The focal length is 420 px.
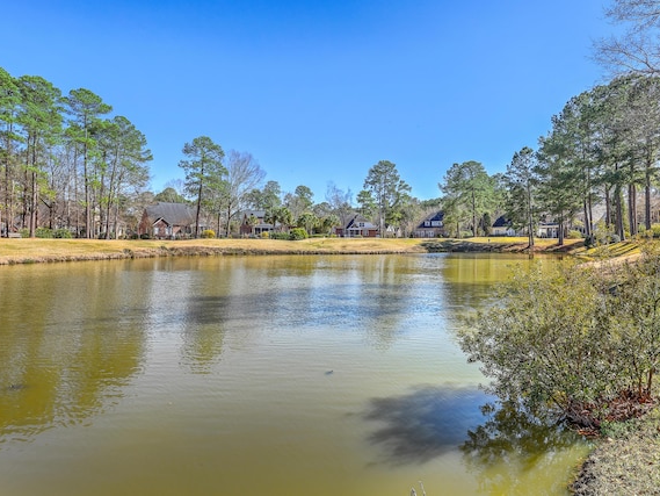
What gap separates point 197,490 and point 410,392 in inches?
147

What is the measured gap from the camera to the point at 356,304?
1521cm

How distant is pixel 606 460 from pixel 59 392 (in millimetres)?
7533

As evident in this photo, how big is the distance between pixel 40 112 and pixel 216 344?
38.5 m

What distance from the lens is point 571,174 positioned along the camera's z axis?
39.2 metres

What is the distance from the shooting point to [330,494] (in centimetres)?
410

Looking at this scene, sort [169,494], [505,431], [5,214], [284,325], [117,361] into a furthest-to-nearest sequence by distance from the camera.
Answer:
[5,214], [284,325], [117,361], [505,431], [169,494]

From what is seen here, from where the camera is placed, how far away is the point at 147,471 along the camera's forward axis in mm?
4509

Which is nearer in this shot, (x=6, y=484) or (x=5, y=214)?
(x=6, y=484)

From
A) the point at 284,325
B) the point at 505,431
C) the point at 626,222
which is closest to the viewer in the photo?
the point at 505,431

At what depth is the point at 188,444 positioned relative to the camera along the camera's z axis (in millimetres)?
5072

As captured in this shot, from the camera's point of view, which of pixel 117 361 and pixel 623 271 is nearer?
pixel 623 271

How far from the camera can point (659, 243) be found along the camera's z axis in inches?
203

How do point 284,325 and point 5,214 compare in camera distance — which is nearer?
point 284,325

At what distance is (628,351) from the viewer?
15.4 ft

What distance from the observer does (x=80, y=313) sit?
12.9m

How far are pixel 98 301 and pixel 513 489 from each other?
1484 cm

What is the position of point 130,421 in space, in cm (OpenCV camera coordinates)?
(-270, 234, 574)

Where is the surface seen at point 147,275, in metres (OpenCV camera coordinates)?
(-10.26, 1.58, 23.88)

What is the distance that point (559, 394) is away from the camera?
16.9 ft

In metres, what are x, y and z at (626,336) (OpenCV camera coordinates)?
(3.39, 1.01, 4.66)

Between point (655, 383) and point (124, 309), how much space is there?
45.0 feet

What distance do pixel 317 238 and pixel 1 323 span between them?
48284mm
